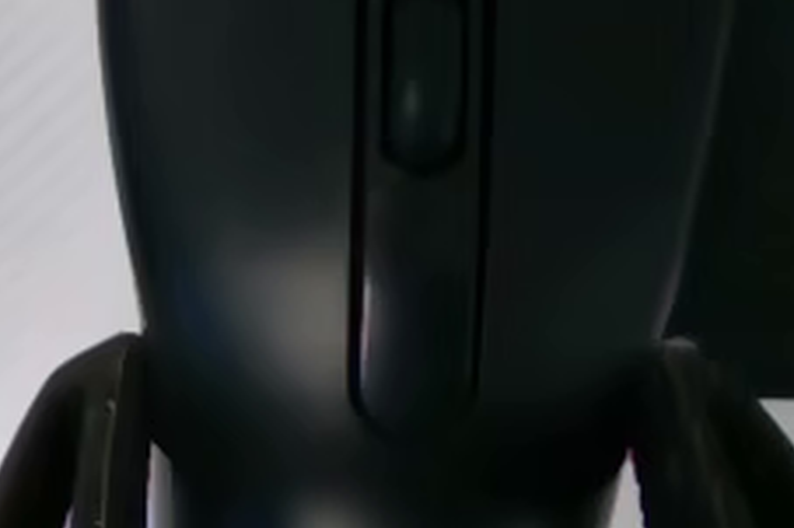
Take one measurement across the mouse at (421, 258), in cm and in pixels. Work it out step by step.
True span ≈ 5.4 cm
Edges: (131, 258), (683, 258)
Apparent span = 683 - 131 = 552 px
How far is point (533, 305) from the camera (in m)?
0.105
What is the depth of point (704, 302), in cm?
24.8
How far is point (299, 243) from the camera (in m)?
0.102
